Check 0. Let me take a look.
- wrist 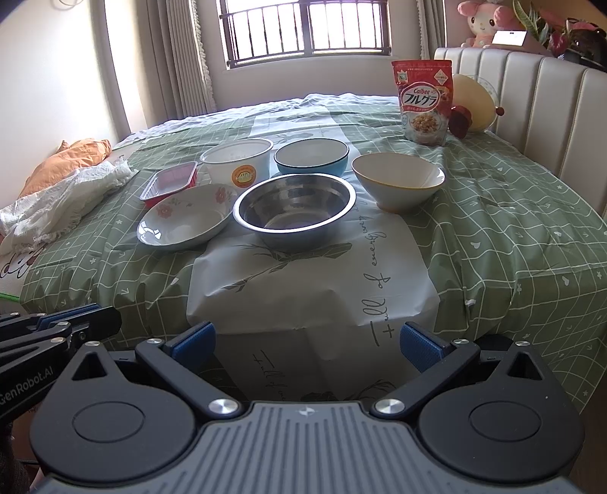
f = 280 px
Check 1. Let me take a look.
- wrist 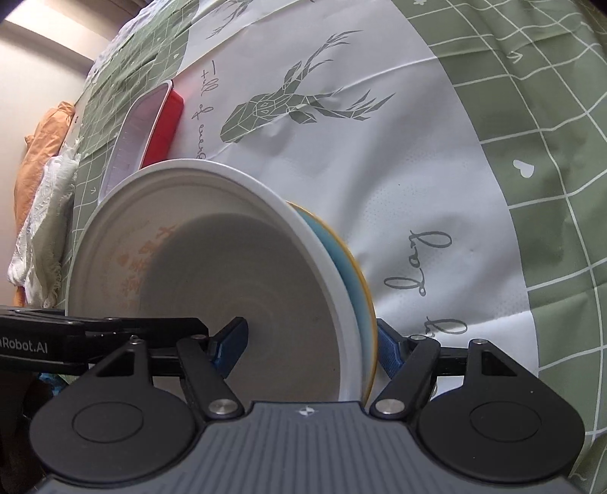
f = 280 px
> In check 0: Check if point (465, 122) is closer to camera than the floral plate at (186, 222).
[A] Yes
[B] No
[B]
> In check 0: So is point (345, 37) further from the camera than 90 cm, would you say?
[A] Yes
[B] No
[A]
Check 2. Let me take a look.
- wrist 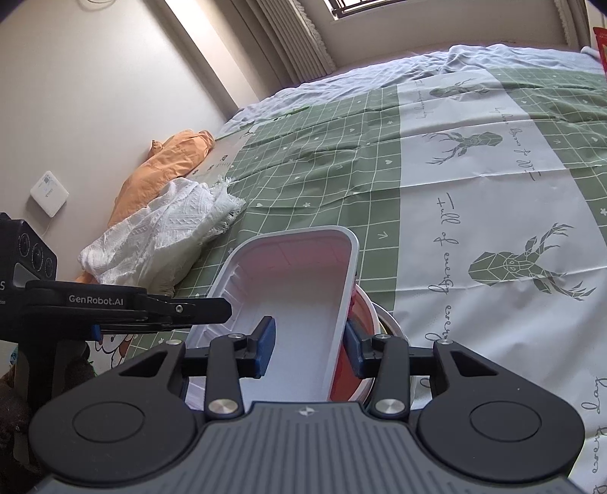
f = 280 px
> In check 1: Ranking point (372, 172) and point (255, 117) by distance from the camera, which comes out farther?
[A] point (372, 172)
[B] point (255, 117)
[B]
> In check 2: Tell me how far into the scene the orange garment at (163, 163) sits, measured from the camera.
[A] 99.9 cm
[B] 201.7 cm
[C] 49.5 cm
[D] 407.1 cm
[A]
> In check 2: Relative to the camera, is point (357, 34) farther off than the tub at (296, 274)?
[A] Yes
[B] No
[A]
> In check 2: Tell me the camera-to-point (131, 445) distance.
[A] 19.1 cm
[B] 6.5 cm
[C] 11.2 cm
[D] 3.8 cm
[D]
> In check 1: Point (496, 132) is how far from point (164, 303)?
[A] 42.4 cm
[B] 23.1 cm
[B]
